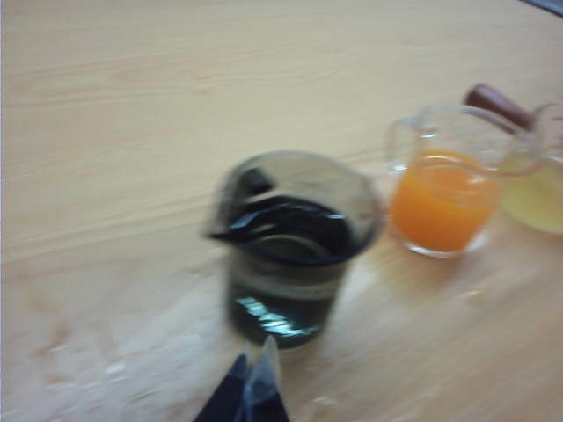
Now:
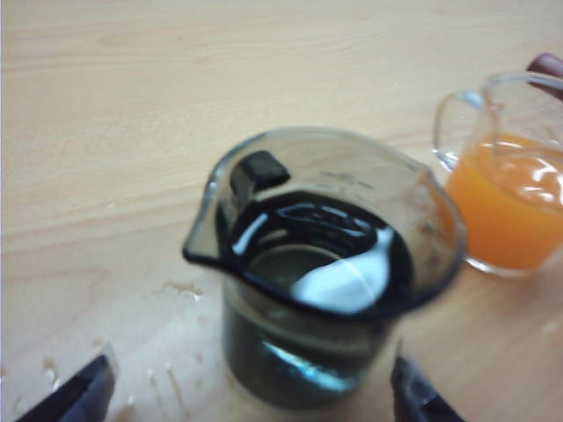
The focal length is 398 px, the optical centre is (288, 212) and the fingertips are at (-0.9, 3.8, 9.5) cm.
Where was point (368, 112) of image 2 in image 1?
[338, 134]
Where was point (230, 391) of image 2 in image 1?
[229, 339]
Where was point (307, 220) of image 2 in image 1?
[287, 216]
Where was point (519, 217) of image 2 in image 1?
[443, 211]
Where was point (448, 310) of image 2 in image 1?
[392, 281]
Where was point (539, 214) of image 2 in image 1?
[456, 208]
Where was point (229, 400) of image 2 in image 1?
[228, 344]
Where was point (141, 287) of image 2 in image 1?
[163, 270]
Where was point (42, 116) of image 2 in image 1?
[74, 143]
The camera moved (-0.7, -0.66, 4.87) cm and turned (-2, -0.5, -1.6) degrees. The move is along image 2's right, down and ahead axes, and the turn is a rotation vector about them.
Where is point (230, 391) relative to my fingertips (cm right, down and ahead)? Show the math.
In image 1: (229, 339)
Lens distortion: small
Corrected for the turn = (229, 339) rotated by (2, 0.5, 1.6) degrees = (230, 322)
Disparity in y = 322 − 391 = -69 px
Pixels from centre = 322 − 212 = 110 px
Depth = (focal length × move down − pixels from centre × move ahead) / disparity = (398 × (-0.66) − 110 × 4.87) / (-69) = (-262.68 − 535.7) / (-69) = -798.38 / (-69) = 11.6 cm
Right of the camera = (x − centre x) × depth / focal length = (230 − 288) × 11.6 / 398 = -1.7 cm
Down from the camera = (y − centre y) × depth / focal length = (391 − 212) × 11.6 / 398 = 5.2 cm
From the fingertips = (right, down, depth) − fingertips = (-1.7, 5.2, 11.6) − (-0.9, 3.8, 9.5) = (-0.8, 1.4, 2.1) cm
Between the fingers? no
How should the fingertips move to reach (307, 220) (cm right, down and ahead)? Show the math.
In image 1: (287, 216)
Lens distortion: small
Corrected for the turn = (287, 216) rotated by (2, 0.5, 1.6) degrees = (291, 202)
Disparity in y = 202 − 220 = -18 px
Pixels from centre = 202 − 212 = -10 px
Depth = (focal length × move down − pixels from centre × move ahead) / disparity = (398 × (-0.66) − (-10) × 4.87) / (-18) = (-262.68 − (-48.7)) / (-18) = -213.98 / (-18) = 11.9 cm
Right of the camera = (x − centre x) × depth / focal length = (307 − 288) × 11.9 / 398 = 0.6 cm
Down from the camera = (y − centre y) × depth / focal length = (220 − 212) × 11.9 / 398 = 0.2 cm
From the fingertips = (right, down, depth) − fingertips = (0.6, 0.2, 11.9) − (-0.9, 3.8, 9.5) = (1.5, -3.6, 2.4) cm
Between the fingers? no
